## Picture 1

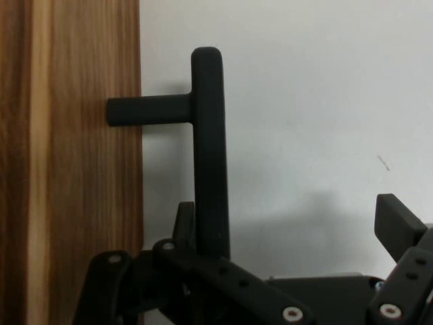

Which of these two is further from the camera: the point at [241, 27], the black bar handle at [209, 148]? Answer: The point at [241, 27].
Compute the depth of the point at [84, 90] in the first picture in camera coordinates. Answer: ~17.5 centimeters.
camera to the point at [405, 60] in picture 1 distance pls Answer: ~23.4 centimeters.
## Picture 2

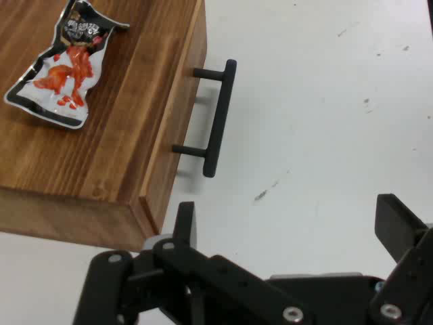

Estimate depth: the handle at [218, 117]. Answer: ~49.6 centimeters.
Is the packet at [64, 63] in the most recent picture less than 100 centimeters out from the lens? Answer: Yep.
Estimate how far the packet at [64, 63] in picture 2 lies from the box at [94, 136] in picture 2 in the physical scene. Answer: ~8.5 centimeters.
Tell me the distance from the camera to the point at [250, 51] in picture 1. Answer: ~24.7 centimeters.
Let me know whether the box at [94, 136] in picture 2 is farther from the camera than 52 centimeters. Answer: Nope.
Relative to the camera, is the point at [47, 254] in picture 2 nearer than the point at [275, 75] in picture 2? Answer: Yep.
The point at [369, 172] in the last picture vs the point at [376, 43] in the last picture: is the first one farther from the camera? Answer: Nope.
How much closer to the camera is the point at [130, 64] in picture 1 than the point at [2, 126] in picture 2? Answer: 17.5 centimeters.
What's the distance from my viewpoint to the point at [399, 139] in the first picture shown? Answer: ~22.8 centimeters.
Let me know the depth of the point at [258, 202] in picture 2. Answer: ~50.3 centimeters.
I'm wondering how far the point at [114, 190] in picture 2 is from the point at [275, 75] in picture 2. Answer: ~33.9 centimeters.
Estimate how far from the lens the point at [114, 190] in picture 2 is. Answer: ~37.4 centimeters.
